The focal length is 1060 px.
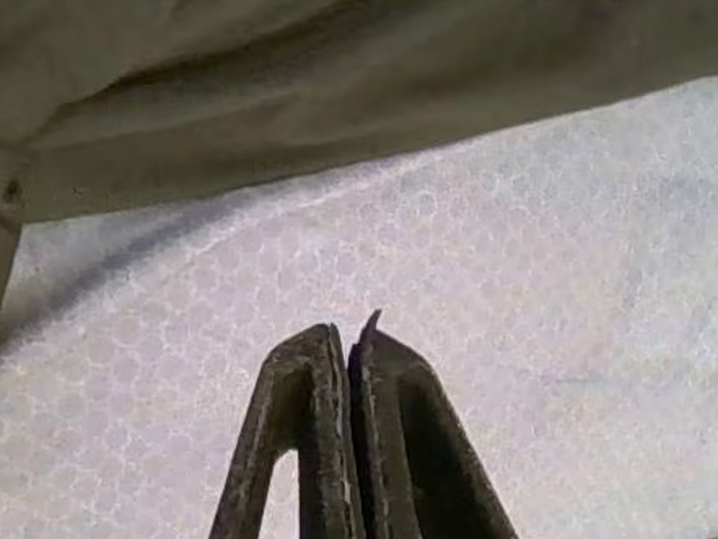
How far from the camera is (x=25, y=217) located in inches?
8.57

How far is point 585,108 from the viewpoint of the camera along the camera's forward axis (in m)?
0.310

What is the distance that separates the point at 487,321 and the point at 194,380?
104mm

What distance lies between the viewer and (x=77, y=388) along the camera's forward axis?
242 millimetres

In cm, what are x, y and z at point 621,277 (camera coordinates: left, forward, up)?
(-8.6, 36.6, -0.4)

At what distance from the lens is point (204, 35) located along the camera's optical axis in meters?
0.227

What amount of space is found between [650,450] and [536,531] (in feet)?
0.193

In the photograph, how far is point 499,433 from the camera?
34.7cm

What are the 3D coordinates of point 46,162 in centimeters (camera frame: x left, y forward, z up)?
(6.3, 21.4, 2.2)

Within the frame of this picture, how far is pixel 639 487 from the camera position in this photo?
1.342ft

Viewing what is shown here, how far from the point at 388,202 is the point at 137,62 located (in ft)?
0.307

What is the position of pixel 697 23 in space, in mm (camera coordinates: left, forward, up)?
(-100, 340, 72)

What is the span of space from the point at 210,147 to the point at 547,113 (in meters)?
0.103

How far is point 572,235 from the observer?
344 millimetres

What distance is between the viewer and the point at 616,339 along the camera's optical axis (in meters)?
0.373

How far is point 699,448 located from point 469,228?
0.172m

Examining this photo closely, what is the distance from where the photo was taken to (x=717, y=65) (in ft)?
1.143

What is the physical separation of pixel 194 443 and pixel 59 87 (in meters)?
0.105
